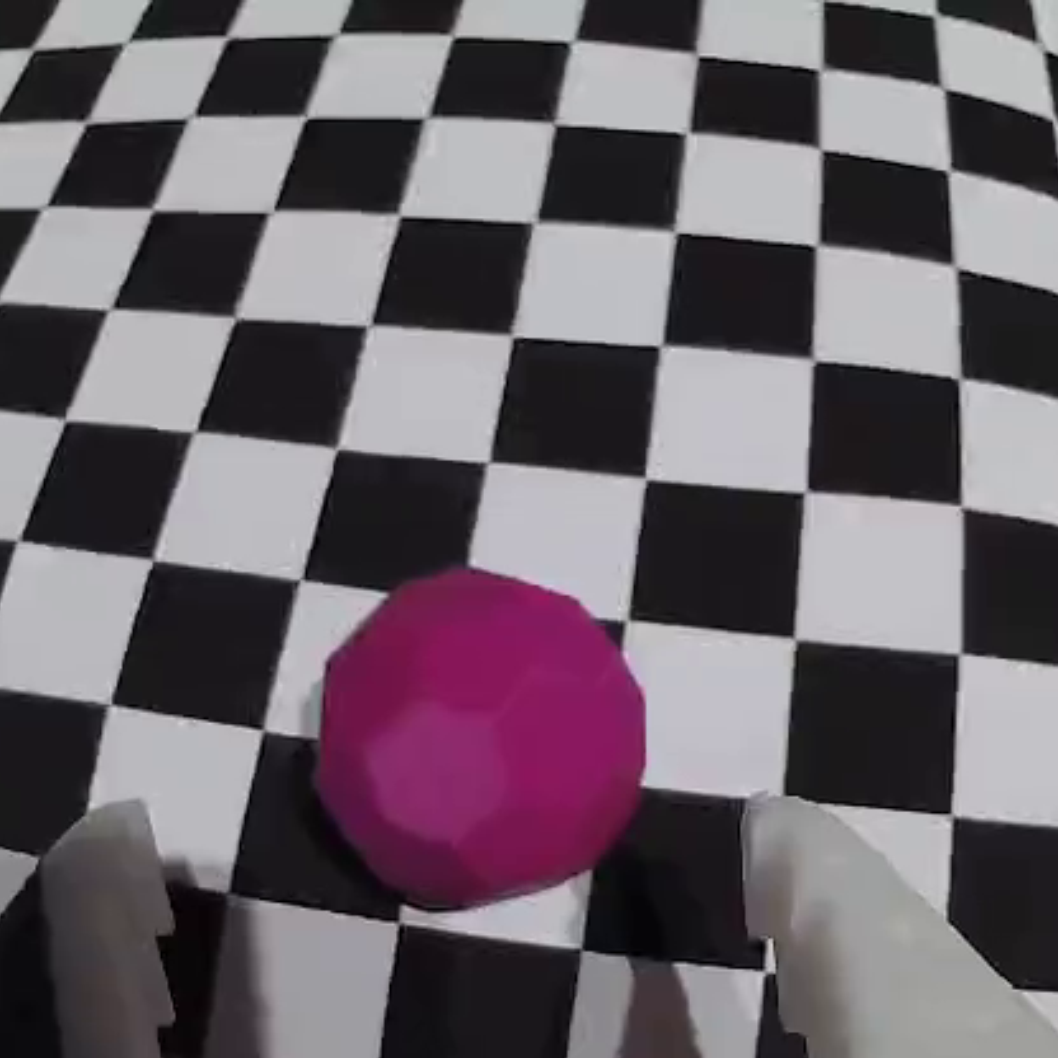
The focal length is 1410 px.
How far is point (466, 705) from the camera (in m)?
0.126
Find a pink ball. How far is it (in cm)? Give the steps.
Position in the image: (481, 713)
Edge pixels: (480, 573), (480, 901)
Size in the image = 901 - 573 = 328 px
Physical size ≈ 3.2 cm
Depth = focal length · physical size / size in the image = 1410 · 3.2 / 328 = 13.8 cm
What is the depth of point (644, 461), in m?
0.177
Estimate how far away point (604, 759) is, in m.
0.131
